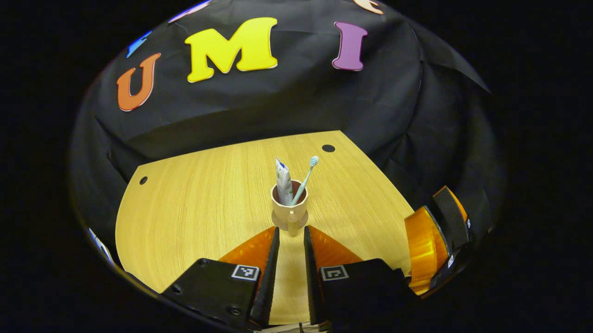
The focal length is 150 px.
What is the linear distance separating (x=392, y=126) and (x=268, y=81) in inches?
23.36

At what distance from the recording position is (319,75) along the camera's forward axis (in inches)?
16.70

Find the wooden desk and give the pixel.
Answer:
(194, 208)

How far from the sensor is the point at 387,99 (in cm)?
46.1

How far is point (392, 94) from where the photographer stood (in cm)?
42.9

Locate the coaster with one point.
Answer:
(303, 220)

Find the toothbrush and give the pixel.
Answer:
[305,179]

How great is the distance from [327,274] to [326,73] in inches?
23.25

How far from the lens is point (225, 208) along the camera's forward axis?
1.120 feet

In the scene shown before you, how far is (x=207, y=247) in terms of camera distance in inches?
10.02

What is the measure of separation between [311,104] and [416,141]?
0.56 meters

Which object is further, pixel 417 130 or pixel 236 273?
pixel 417 130

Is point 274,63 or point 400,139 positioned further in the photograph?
point 400,139

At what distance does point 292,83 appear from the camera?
0.45 metres

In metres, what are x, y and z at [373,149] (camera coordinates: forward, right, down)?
(0.667, 0.398, -0.118)

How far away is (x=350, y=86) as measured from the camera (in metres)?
0.45

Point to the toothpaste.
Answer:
(283,180)

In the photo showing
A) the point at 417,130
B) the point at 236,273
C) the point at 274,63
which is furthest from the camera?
the point at 417,130

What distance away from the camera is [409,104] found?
17.19 inches

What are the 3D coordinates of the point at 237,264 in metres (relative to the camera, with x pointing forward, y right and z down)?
(0.061, -0.031, 0.059)
